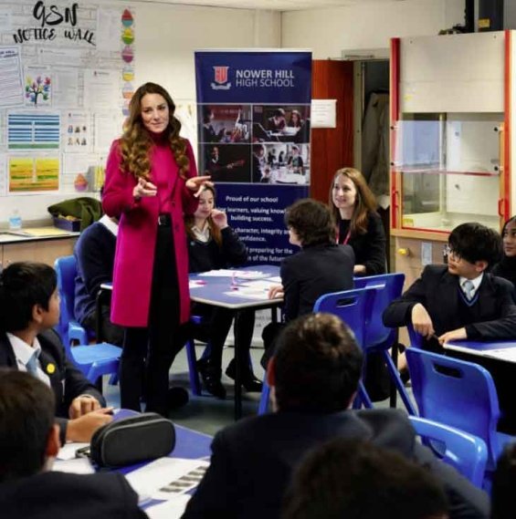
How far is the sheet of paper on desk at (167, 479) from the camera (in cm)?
244.9
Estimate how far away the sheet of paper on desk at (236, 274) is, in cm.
608.6
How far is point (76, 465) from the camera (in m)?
2.52
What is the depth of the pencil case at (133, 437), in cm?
251.8
